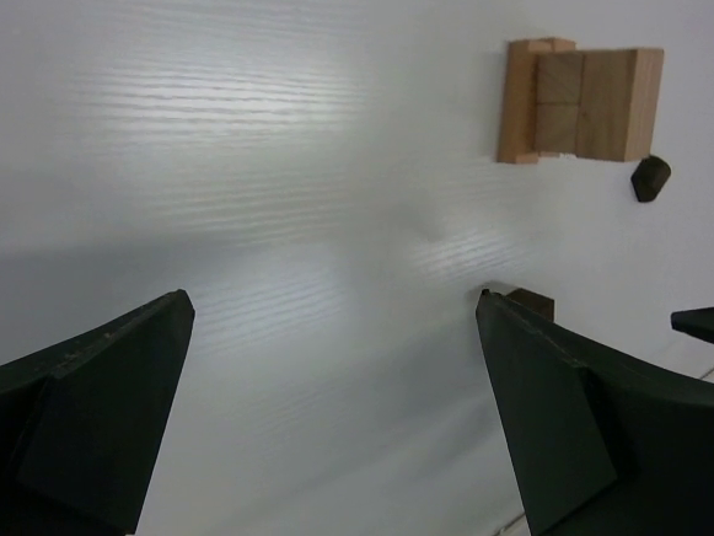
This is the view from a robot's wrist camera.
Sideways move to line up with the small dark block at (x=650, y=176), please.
right: 271 millimeters
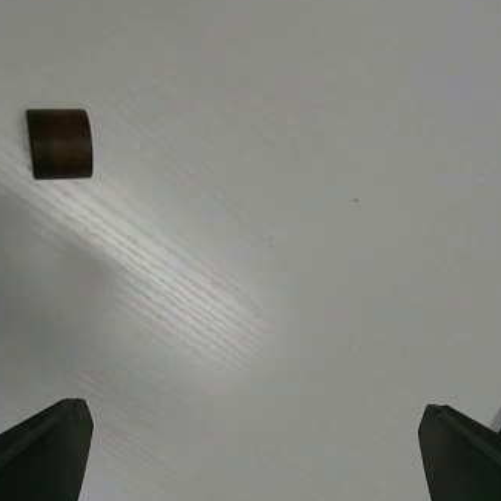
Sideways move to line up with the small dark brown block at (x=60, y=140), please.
left: 95 millimeters
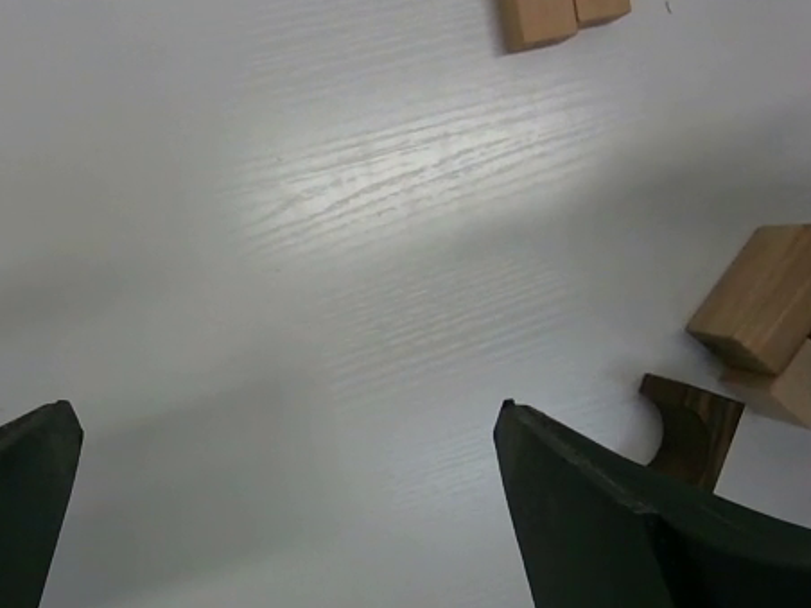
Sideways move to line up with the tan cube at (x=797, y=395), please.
right: 213 millimeters
